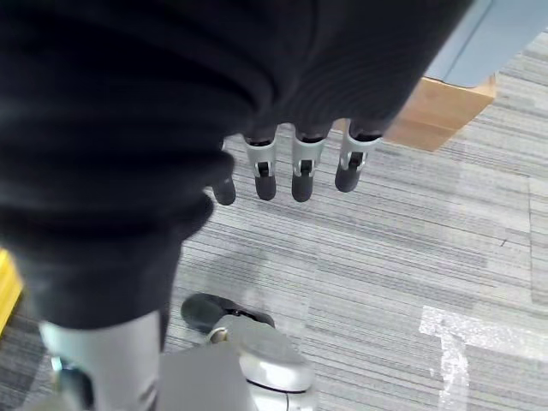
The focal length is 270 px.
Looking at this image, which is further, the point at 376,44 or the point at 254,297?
the point at 254,297

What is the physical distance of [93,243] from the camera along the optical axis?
0.062 m

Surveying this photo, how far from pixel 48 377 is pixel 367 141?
0.679m

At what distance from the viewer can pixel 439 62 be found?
45.2cm

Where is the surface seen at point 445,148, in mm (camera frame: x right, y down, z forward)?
(458, -174, 671)

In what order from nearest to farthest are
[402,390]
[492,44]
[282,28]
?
[282,28], [492,44], [402,390]

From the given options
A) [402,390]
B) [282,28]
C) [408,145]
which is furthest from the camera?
[408,145]

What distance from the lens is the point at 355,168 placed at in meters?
0.178

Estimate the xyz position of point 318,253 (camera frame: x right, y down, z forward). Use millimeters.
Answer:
(125, 77, 588)

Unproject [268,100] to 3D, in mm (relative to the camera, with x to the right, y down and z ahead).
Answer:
(2, -32, 72)

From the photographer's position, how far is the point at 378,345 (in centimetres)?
54.7

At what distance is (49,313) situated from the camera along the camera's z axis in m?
0.074

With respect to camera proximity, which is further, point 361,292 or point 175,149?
point 361,292

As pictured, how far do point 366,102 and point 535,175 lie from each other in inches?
33.81

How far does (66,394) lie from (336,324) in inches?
21.18

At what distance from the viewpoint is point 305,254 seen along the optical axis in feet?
1.917

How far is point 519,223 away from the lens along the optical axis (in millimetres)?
619

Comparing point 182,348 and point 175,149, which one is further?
point 182,348

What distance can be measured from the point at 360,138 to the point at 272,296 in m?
0.473

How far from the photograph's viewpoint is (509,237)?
0.613 metres

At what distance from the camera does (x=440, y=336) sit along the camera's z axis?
555 millimetres

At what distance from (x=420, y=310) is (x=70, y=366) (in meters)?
0.640

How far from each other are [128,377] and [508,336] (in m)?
0.747
